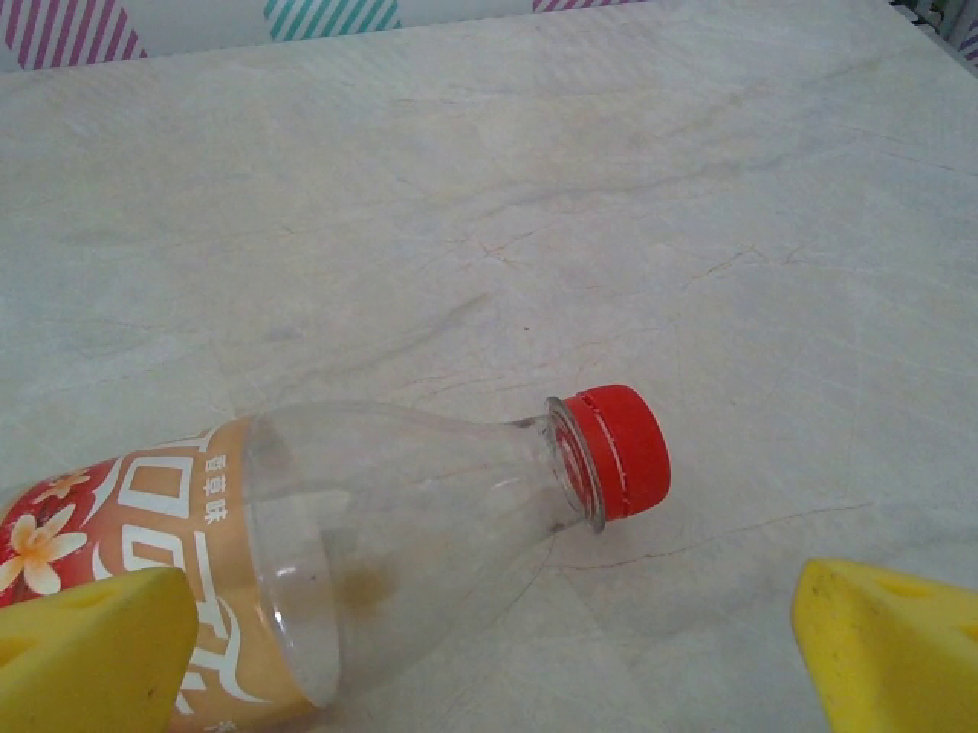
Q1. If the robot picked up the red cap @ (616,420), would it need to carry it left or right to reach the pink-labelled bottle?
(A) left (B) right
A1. A

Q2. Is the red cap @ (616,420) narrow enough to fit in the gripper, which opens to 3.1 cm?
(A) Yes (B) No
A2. A

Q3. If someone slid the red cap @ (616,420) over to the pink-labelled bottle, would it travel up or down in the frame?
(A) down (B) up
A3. A

